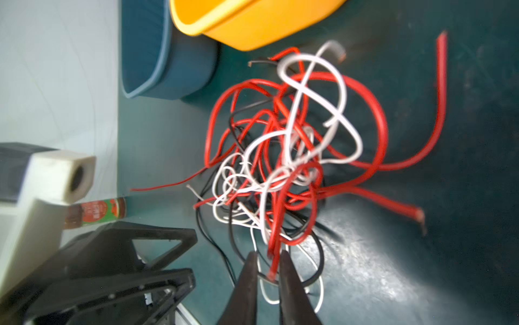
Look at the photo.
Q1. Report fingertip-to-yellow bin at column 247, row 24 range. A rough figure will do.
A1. Distance is 0.15 m.

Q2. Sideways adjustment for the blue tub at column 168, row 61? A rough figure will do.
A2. It comes to 0.10 m left.

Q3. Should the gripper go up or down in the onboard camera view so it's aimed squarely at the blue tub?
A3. Camera frame says up.

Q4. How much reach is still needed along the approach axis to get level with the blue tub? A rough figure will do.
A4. Roughly 0.14 m ahead of the tips.

